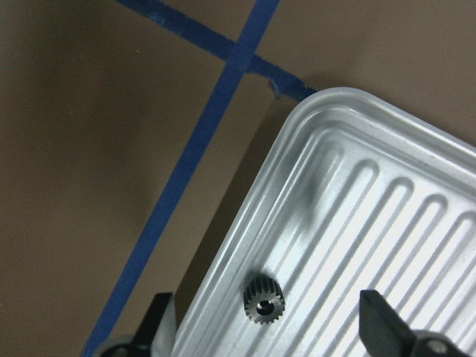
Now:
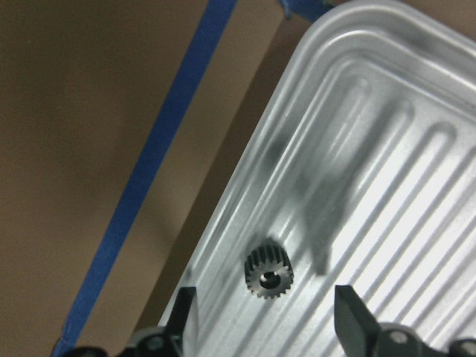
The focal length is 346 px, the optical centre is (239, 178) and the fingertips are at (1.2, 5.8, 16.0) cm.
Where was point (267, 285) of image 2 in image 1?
[263, 312]
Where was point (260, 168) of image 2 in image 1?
[257, 213]
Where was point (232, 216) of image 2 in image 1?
[233, 252]
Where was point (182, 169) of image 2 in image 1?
[192, 214]
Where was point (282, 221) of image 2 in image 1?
[275, 257]
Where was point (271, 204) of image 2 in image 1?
[266, 242]
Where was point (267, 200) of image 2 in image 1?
[262, 239]
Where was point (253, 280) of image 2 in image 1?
[251, 308]
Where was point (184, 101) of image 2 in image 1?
[195, 159]
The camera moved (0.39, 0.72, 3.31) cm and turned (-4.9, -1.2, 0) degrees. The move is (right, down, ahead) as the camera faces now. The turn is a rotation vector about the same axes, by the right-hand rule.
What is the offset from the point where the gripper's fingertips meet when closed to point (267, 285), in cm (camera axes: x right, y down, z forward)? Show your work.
Match in image 1: (263, 312)
Lens distortion: small
Without the rotation = (263, 312) rotated by (4.9, 1.2, 0) degrees = (270, 279)
Parallax in y = 279 - 285 = -6 px, too small to triangulate
Estimated depth ≈ 15.8 cm
Right of the camera = (x - centre x) × depth / focal length = (267 - 239) × 15.8 / 346 = 1.3 cm
Down from the camera = (y - centre y) × depth / focal length = (285 - 178) × 15.8 / 346 = 4.9 cm
From the fingertips = (right, down, depth) - fingertips = (1.3, 4.9, 15.8) - (1.2, 5.8, 16.0) = (0.1, -0.9, -0.2) cm
Between the fingers? yes
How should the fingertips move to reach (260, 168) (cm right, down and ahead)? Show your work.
Match in image 1: (257, 213)
Lens distortion: small
Without the rotation = (257, 213) rotated by (4.9, 1.2, 0) degrees = (264, 183)
Parallax in y = 183 - 168 = 15 px
Pixels from centre = 183 - 178 = 5 px
Depth = (focal length × move down - pixels from centre × move ahead) / parallax = (346 × 0.72 - 5 × 3.31) / 15 = (249.12 - 16.55) / 15 = 232.57 / 15 = 15.5 cm
Right of the camera = (x - centre x) × depth / focal length = (260 - 239) × 15.5 / 346 = 0.9 cm
Down from the camera = (y - centre y) × depth / focal length = (168 - 178) × 15.5 / 346 = -0.4 cm
From the fingertips = (right, down, depth) - fingertips = (0.9, -0.4, 15.5) - (1.2, 5.8, 16.0) = (-0.3, -6.2, -0.5) cm
Between the fingers? no
